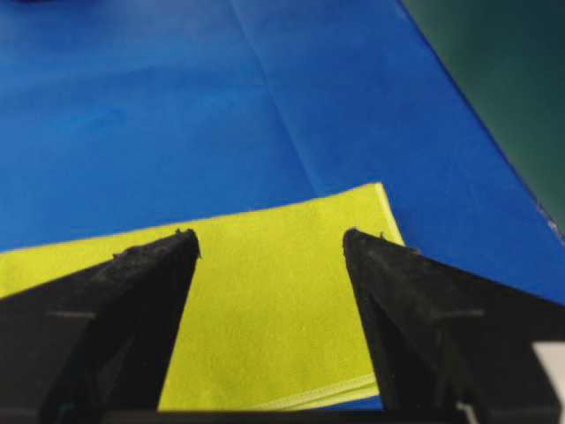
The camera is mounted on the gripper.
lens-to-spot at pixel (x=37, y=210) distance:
42.6cm
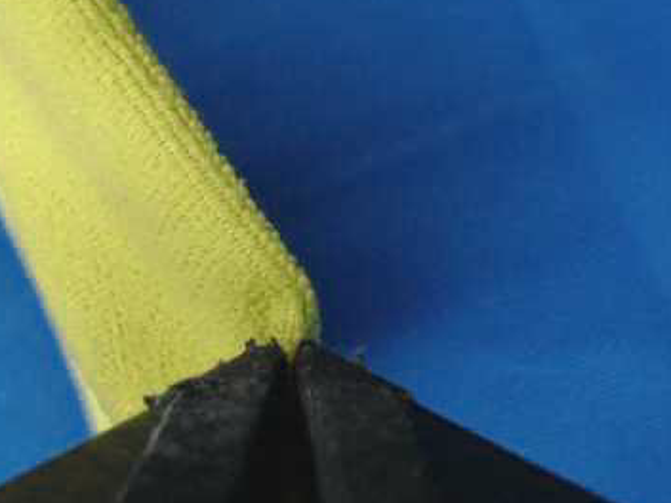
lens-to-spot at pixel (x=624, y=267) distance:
32.0cm
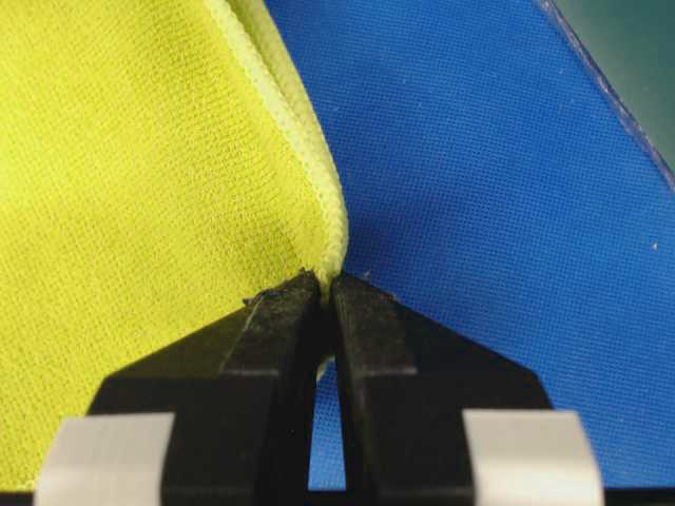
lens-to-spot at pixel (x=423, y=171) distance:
19.9cm
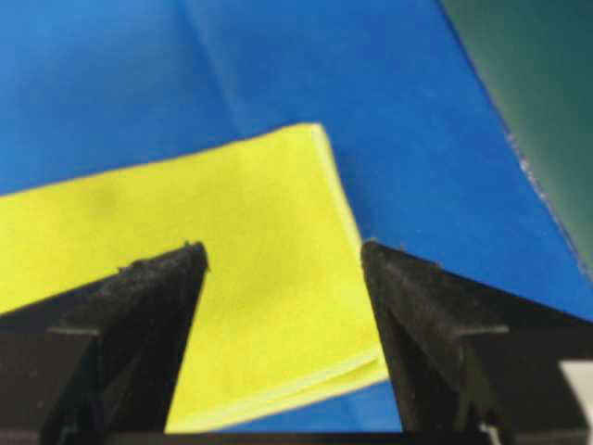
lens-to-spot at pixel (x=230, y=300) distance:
32.7cm
